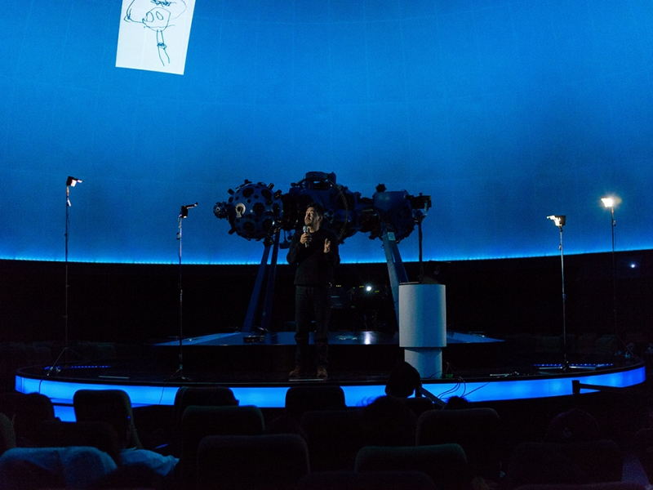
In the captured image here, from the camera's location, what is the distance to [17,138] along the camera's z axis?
14.0m

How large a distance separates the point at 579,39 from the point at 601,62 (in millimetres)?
744

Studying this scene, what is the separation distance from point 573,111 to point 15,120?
13.3 m

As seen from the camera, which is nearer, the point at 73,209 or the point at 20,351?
the point at 20,351

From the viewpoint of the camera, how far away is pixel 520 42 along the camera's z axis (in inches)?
547

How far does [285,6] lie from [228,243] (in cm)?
631

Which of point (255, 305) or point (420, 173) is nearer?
point (255, 305)

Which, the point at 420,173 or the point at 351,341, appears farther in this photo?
the point at 420,173

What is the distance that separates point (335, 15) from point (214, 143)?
447 cm

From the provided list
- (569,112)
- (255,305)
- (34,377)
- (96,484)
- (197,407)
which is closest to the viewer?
(96,484)

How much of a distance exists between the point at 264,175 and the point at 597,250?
8.72 meters

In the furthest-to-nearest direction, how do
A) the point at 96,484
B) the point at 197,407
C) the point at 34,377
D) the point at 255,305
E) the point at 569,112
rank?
the point at 569,112 → the point at 255,305 → the point at 34,377 → the point at 197,407 → the point at 96,484

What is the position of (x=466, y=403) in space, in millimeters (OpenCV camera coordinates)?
(920, 1043, 3834)

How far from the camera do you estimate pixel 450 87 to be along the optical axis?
14.7 meters

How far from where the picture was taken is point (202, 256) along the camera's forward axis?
15.8 m

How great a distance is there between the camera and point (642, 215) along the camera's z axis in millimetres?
13891

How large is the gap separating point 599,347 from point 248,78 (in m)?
10.4

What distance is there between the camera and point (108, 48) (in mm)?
14117

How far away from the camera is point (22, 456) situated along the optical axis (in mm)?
2350

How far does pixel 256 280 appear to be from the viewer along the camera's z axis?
397 inches

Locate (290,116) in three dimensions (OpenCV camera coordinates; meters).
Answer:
(-0.95, -3.36, 15.23)

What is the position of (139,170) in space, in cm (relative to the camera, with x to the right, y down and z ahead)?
(-481, -192, 1504)

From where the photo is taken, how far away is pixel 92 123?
14406mm
